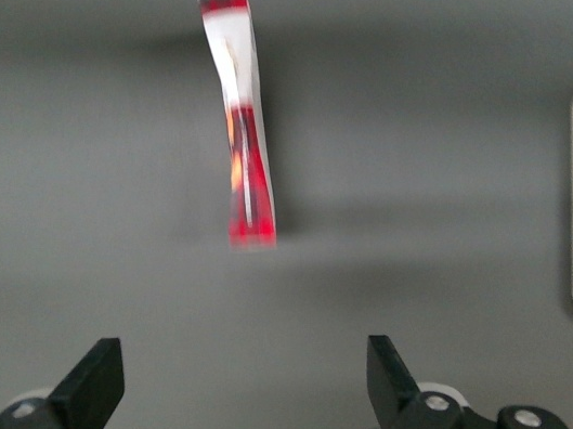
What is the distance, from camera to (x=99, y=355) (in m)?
0.130

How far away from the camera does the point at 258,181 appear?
358 millimetres

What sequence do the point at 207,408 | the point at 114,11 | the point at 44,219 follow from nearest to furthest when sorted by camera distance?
the point at 114,11 < the point at 44,219 < the point at 207,408

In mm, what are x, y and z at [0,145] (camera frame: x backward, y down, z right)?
(-455, -77, -320)

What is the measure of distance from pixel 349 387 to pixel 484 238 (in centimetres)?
22.7

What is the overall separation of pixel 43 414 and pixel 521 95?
1.594ft

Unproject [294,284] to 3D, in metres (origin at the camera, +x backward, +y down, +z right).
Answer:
(-0.474, 0.078, 0.008)

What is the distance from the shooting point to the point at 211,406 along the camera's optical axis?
499mm

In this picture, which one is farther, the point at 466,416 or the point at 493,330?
the point at 493,330

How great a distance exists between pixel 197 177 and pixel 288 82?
0.461 feet

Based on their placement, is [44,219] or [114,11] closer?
[114,11]

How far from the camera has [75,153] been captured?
455 millimetres

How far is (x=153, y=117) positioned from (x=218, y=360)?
285 mm

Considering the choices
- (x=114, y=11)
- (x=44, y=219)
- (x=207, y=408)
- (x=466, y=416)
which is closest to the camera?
(x=466, y=416)

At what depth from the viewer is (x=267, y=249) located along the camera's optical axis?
1.536 ft

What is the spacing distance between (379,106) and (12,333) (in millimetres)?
497

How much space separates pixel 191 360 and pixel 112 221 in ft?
0.607

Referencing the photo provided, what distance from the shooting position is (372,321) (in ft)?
1.572

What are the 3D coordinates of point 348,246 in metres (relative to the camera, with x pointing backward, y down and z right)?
(-0.466, 0.035, 0.068)

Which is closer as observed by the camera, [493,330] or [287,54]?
[287,54]

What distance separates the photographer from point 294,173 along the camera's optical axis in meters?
0.455

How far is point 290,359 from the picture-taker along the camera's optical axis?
488mm

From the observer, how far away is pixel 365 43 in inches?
17.07
